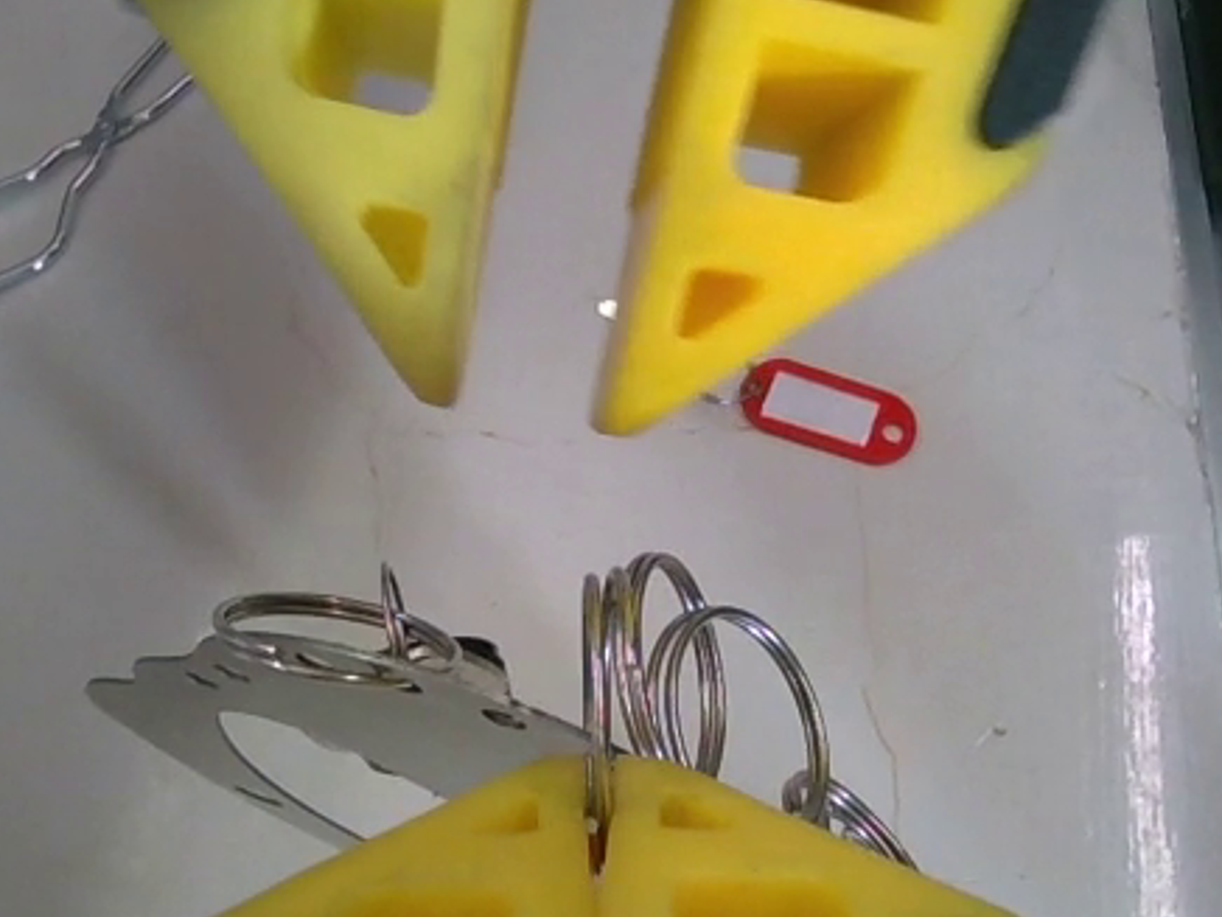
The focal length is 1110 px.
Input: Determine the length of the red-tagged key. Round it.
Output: 5 cm
